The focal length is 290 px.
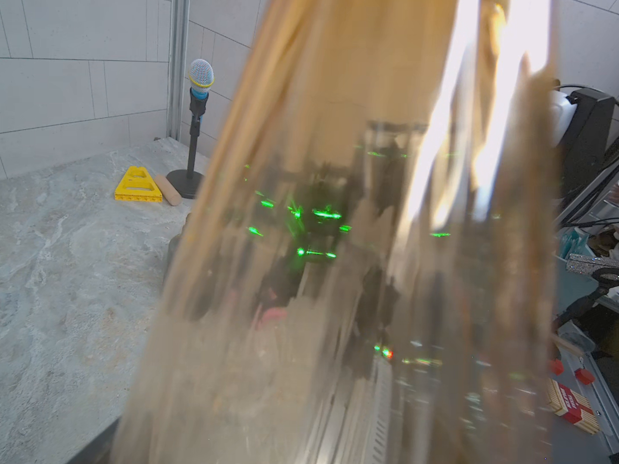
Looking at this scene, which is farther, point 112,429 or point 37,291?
point 37,291

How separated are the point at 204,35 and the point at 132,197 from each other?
47.2 centimetres

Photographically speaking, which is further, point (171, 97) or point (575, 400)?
point (171, 97)

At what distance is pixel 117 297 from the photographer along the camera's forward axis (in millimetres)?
416

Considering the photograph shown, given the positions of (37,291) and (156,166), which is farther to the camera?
(156,166)

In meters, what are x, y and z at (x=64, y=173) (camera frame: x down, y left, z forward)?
(-0.116, 0.520, 0.577)

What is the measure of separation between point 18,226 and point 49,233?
0.048m

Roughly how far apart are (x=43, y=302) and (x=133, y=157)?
44.7 cm

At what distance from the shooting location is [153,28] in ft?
2.399

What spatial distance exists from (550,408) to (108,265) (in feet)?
2.771

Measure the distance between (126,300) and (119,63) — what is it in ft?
1.891

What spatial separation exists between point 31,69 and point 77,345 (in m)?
0.526

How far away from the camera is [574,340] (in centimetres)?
79.8

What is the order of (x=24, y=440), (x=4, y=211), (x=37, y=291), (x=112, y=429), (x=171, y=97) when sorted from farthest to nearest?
(x=171, y=97)
(x=4, y=211)
(x=37, y=291)
(x=24, y=440)
(x=112, y=429)

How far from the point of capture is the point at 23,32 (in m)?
0.500

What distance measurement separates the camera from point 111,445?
0.214ft

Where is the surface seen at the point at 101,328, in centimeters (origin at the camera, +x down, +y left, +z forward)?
(12.6, 29.0, 37.1)

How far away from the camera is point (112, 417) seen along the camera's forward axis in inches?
11.92

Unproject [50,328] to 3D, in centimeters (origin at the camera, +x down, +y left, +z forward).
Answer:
(11.9, 34.2, 34.6)

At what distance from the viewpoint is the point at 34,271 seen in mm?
395

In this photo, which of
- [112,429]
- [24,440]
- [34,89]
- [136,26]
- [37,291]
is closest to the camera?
[112,429]

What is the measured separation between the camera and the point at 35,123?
568 millimetres

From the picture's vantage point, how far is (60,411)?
0.948ft
